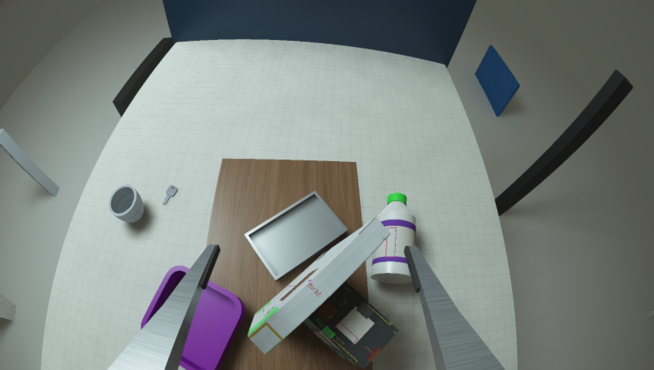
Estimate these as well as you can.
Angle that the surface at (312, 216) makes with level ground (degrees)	0°
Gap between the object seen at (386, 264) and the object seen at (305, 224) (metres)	0.039 m
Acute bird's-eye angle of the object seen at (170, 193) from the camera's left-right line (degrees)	70°
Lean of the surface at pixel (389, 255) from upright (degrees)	61°
